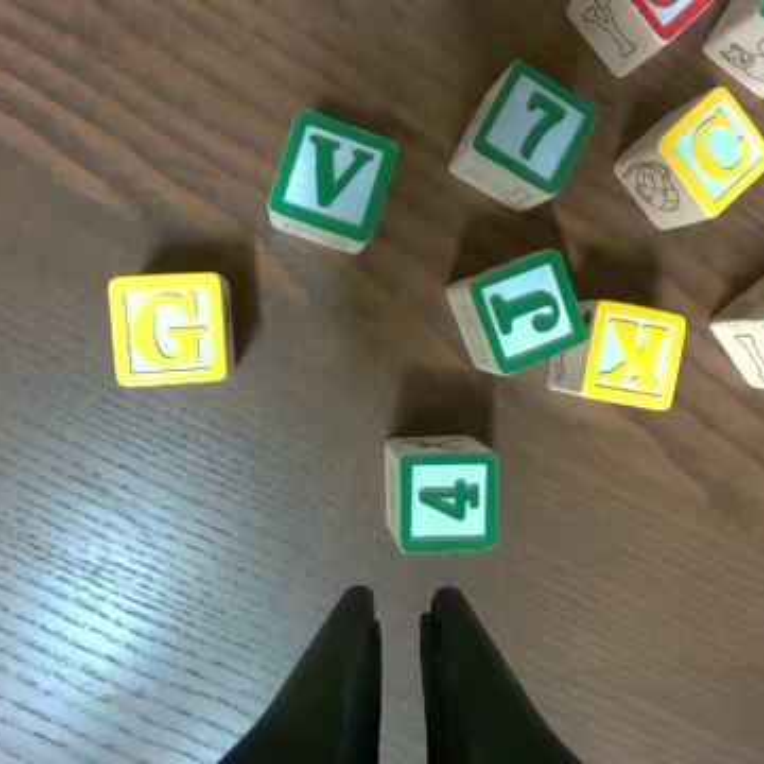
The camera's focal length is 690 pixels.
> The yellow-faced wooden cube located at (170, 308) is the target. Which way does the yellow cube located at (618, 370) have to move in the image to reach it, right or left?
Left.
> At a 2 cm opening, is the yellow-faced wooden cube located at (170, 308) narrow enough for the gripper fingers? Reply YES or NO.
NO.
